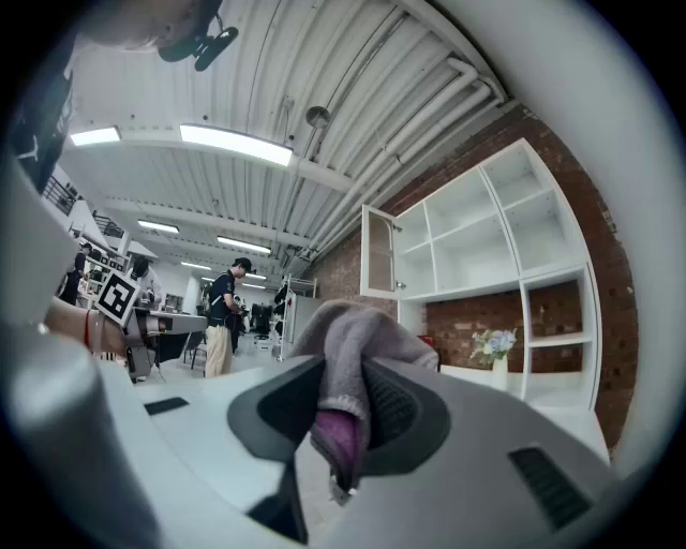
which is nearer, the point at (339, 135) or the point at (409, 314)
the point at (409, 314)

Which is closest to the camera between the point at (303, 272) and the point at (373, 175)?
the point at (373, 175)

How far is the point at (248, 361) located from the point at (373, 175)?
4.0 m

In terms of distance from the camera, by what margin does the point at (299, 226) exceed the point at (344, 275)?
0.7 m

